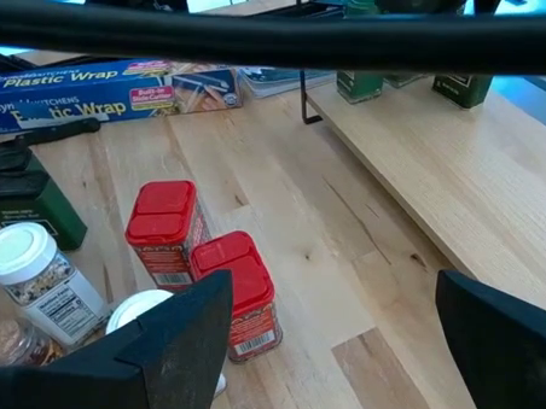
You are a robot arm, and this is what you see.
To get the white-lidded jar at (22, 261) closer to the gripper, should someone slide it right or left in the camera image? Right.
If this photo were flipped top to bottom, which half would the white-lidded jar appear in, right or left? Left.
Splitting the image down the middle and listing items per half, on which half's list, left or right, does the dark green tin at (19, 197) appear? Left.
